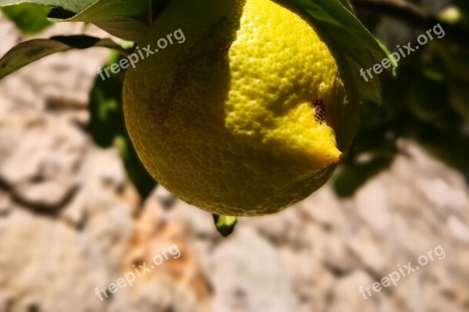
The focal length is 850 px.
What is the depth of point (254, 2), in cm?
27.3
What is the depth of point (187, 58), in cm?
26.8
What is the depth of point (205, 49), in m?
0.27
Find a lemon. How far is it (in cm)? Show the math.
Pixel: (239, 104)
Edges: (146, 35), (332, 169)
Size in pixels = √((332 - 146)² + (169 - 35)²) = 229 px
Physical size ≈ 7.2 cm
Depth = focal length × physical size / size in pixels = 850 × 7.2 / 229 = 26.7 cm
